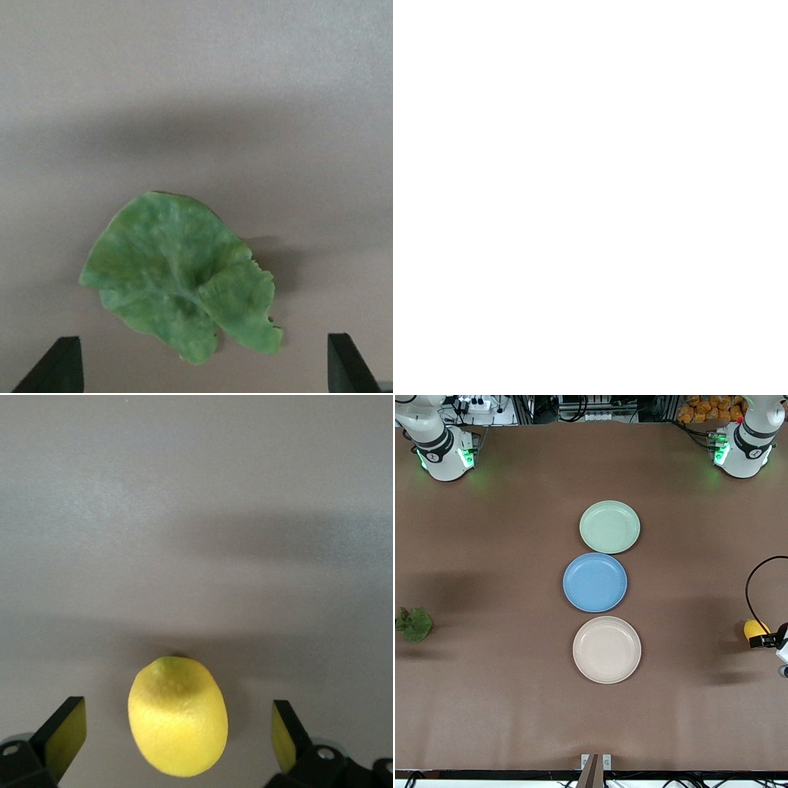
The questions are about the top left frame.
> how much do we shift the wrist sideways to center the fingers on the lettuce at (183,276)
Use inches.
Probably 0.8 inches to the left.
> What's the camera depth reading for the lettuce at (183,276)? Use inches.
The camera is 10.0 inches from the lettuce at (183,276).
